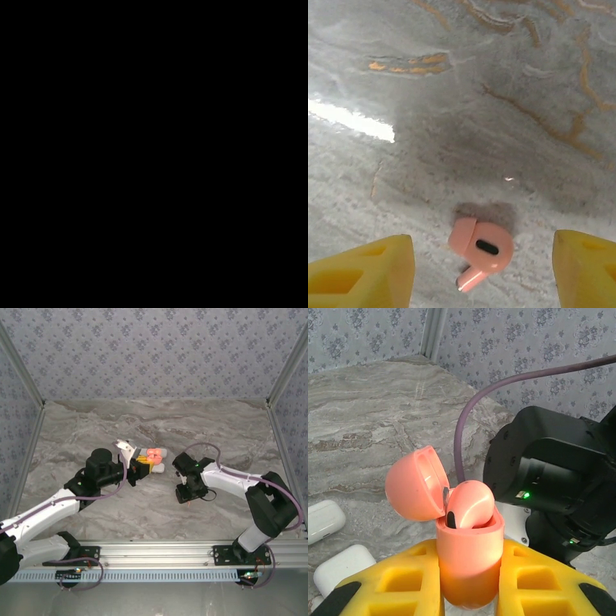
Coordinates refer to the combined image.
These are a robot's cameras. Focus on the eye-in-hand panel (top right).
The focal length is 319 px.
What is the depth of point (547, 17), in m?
0.085
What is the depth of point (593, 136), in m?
0.096
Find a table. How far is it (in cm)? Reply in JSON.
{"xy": [462, 54], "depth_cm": 8.9}
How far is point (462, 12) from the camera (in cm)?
8.6
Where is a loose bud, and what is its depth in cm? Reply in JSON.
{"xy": [480, 249], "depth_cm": 10.7}
